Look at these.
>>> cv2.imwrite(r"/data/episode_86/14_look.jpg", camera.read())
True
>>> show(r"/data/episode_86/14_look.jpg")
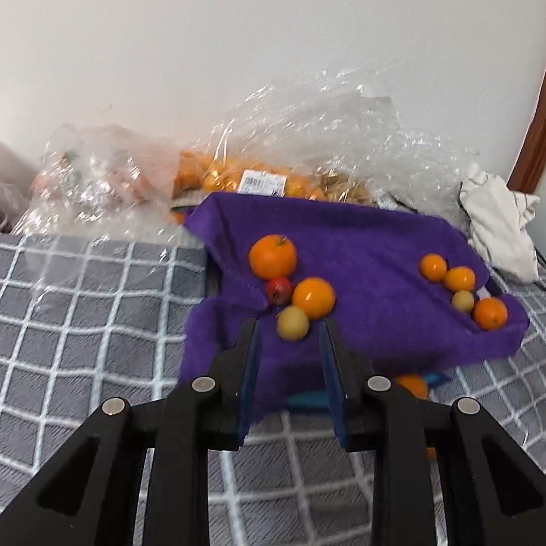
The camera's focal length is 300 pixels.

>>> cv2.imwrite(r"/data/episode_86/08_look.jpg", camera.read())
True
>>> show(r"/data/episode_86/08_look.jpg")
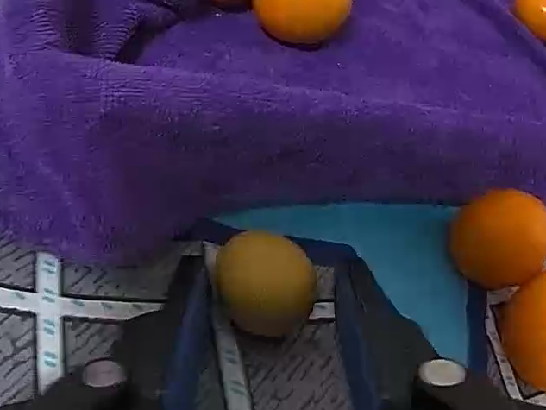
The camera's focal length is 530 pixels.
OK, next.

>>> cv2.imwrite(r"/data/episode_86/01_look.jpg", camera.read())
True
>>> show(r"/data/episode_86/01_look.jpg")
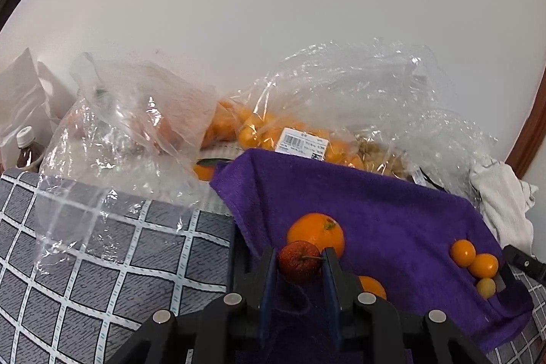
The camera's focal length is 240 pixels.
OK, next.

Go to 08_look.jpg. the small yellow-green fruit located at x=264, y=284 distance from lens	11.1cm.
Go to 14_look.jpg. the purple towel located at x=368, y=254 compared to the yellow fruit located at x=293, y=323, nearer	The yellow fruit.
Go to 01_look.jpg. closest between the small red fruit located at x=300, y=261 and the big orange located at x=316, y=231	The small red fruit.
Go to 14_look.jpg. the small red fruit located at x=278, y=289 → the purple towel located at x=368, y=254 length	14.4cm.
